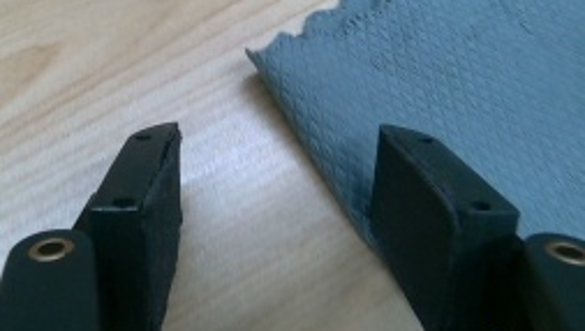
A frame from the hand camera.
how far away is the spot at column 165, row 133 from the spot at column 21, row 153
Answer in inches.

1.7 in

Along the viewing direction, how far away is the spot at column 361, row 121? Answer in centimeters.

10.7 cm

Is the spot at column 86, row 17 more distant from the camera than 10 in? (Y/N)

N

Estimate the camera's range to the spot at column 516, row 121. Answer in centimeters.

13.2 cm

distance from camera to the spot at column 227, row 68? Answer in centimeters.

12.7 cm

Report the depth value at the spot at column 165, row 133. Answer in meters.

0.091 m

